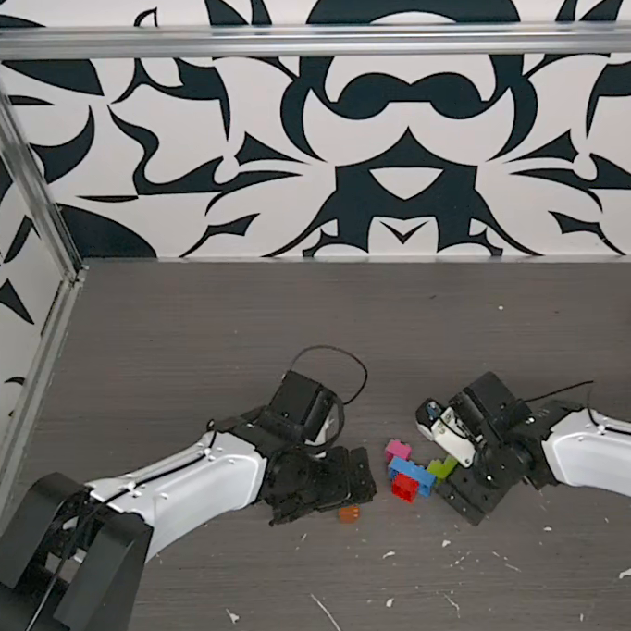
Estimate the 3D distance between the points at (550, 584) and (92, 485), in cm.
60.0
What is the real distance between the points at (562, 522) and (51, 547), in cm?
65.0
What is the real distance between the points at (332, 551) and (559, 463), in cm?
36.7
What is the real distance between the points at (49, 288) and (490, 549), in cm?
87.2
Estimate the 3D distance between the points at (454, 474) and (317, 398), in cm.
21.3
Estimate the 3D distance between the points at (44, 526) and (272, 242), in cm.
82.0
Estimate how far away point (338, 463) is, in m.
0.83
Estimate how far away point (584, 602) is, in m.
0.86
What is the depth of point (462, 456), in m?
0.86
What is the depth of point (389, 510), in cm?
94.0
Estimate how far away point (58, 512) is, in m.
0.47
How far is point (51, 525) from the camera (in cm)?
46.9
